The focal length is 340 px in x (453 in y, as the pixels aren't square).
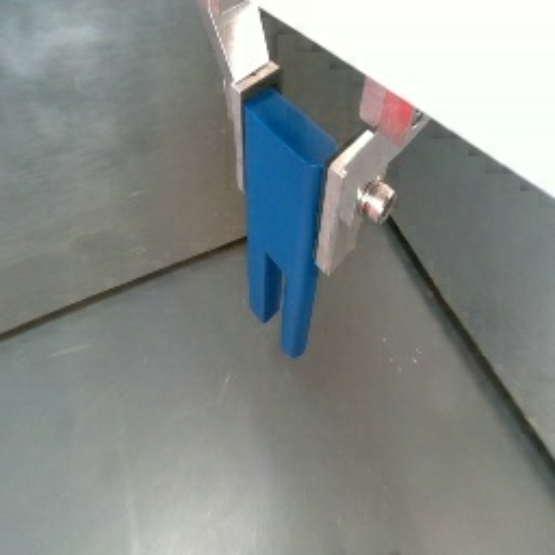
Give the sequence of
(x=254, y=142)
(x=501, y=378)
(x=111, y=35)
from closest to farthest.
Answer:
(x=254, y=142) → (x=501, y=378) → (x=111, y=35)

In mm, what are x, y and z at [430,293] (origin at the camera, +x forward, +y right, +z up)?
(277, 131, -9)

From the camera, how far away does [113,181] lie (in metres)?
0.264

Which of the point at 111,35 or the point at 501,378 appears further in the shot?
the point at 111,35

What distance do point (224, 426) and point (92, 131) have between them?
0.192 meters

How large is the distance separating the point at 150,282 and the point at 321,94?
7.43 inches

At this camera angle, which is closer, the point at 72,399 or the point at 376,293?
the point at 72,399

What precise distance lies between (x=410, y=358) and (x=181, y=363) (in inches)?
6.72

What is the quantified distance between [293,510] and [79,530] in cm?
13.0

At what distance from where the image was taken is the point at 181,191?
0.914 ft

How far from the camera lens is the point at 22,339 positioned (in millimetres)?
263

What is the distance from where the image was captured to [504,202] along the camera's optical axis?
0.802ft

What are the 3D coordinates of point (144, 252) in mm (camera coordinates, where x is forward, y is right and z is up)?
(277, -104, 17)

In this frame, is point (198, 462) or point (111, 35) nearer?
point (198, 462)

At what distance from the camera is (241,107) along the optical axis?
13.0 centimetres

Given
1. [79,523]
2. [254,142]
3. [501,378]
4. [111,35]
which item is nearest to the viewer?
[254,142]

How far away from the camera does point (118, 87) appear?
0.257 meters

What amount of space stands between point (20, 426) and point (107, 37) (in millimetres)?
218

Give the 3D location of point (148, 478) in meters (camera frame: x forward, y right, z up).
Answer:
(0.216, -0.078, -0.095)

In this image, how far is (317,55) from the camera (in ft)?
0.913

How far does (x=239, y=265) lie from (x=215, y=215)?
0.038 meters

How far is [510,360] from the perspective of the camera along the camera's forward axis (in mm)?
229

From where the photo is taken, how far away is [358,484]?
0.212 metres
